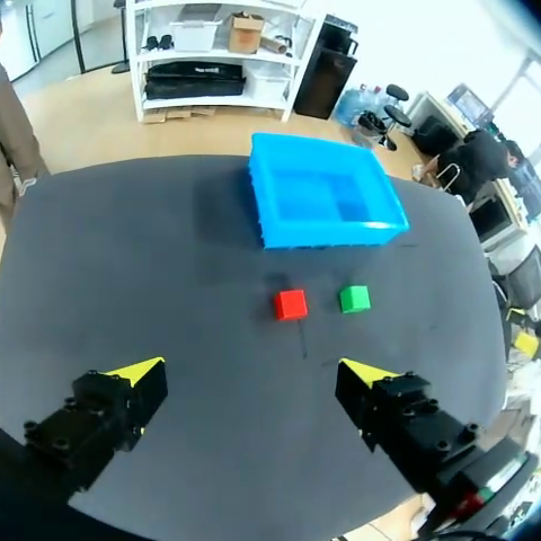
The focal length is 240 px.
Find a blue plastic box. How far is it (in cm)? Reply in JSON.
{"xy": [324, 192], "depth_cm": 37.4}
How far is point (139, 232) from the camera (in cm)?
29.9
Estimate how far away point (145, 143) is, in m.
1.274
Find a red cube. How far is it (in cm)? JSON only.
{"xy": [291, 307], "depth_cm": 27.0}
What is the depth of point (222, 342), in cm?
26.8
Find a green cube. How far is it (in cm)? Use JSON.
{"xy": [354, 298], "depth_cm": 28.7}
